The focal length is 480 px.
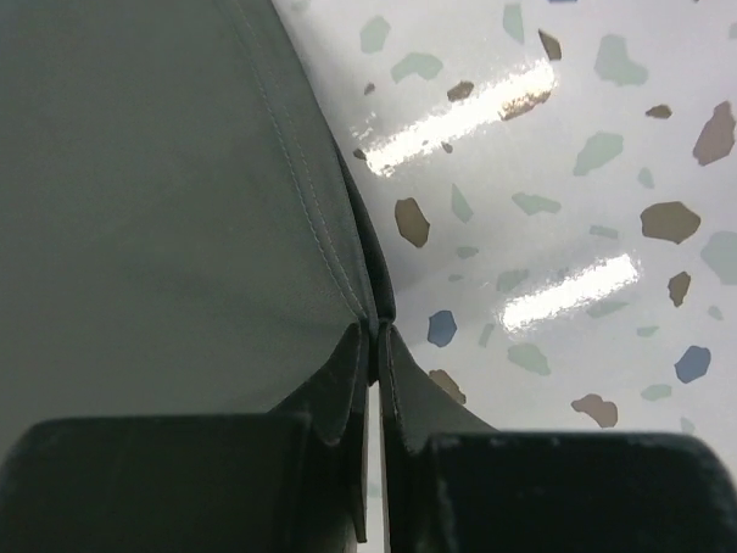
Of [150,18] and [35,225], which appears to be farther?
[35,225]

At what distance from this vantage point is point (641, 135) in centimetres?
17.6

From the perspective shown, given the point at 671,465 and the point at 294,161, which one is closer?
the point at 671,465

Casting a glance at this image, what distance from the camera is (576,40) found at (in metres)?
0.174

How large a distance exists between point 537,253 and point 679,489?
0.548 ft

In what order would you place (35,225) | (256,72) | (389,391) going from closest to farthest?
1. (389,391)
2. (256,72)
3. (35,225)

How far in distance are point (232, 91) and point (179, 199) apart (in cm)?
4.7

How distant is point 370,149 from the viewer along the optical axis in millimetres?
192

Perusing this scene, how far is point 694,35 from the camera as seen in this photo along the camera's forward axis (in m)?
0.168

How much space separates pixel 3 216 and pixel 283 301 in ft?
0.424

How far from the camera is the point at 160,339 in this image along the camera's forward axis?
0.211 meters

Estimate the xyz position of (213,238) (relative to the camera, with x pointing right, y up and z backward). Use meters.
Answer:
(-0.062, 0.015, -0.194)

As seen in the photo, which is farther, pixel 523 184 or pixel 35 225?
pixel 35 225

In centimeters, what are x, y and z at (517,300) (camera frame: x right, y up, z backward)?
(6.0, -1.0, -19.3)

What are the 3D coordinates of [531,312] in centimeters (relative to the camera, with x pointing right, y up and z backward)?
(6.6, -1.5, -19.3)

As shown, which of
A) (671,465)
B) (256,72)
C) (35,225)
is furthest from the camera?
(35,225)

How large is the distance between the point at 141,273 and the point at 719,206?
23.1 cm

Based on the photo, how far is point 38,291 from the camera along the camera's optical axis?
0.215m

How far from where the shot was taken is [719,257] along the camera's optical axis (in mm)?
178

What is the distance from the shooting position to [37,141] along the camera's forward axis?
19.7cm

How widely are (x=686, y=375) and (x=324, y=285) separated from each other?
149 millimetres

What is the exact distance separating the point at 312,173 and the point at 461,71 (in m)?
0.069

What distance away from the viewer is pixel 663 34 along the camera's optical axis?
0.556 feet
